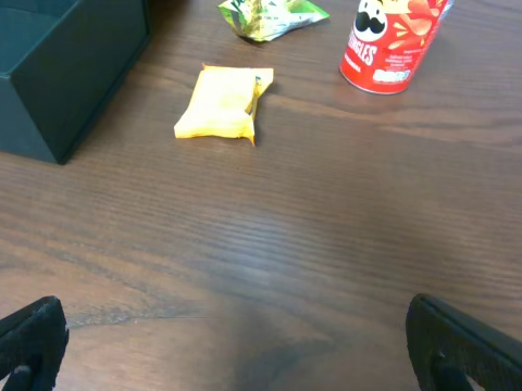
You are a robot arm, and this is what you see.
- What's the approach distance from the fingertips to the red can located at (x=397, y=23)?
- About 22.5 cm
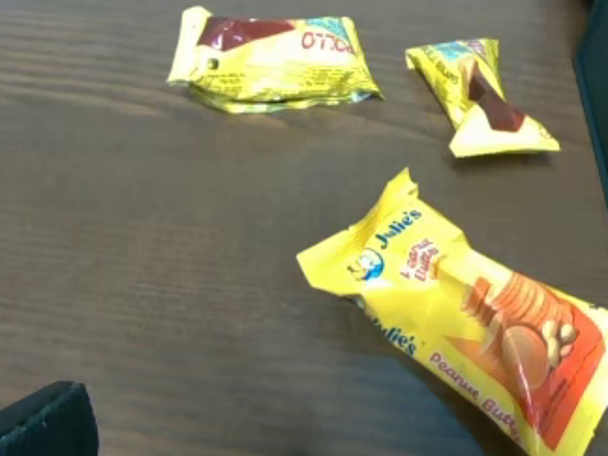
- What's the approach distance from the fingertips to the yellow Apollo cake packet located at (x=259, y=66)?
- About 22.7 cm
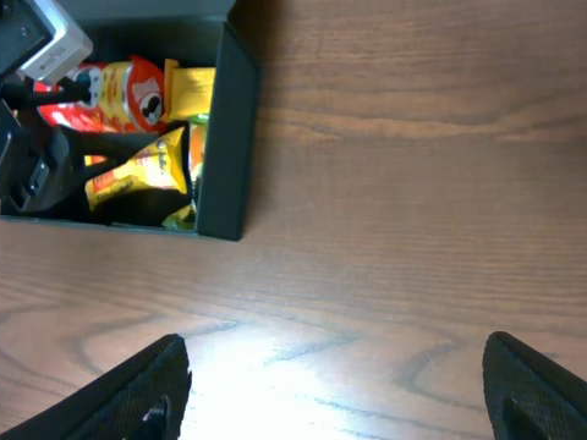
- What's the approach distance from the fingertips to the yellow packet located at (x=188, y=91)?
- About 32.5 cm
